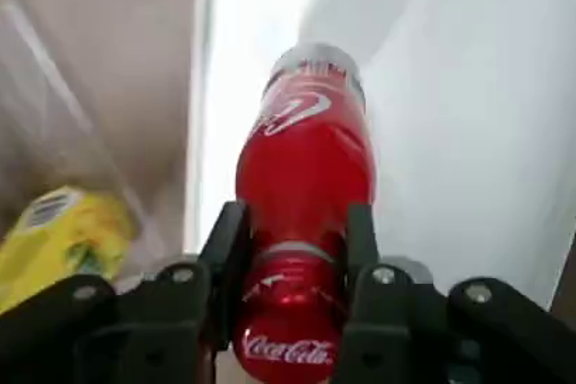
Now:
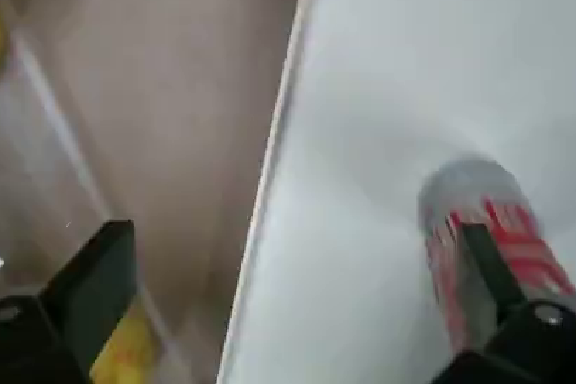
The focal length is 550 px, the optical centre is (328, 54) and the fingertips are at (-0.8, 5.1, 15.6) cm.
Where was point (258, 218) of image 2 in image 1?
[197, 107]
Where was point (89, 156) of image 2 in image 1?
[62, 68]
